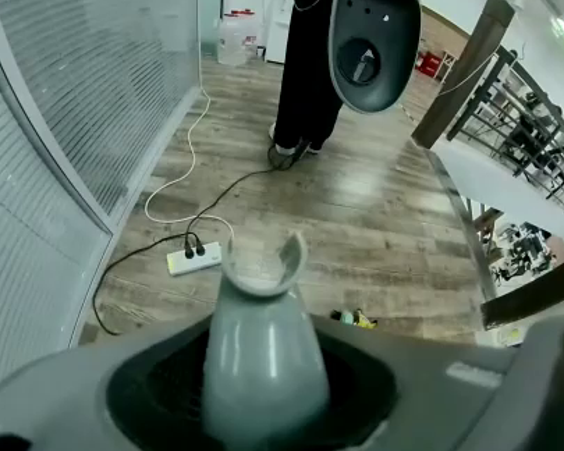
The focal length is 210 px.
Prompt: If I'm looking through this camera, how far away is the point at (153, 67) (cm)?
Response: Looks like 68.5cm.

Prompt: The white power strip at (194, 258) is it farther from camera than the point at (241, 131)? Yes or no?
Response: no

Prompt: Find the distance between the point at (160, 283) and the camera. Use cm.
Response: About 66.0cm.

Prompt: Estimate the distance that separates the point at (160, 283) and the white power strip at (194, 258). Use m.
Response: They're about 0.155m apart.

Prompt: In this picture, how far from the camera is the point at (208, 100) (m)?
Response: Around 1.313m.

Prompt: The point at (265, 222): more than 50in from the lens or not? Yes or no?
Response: no

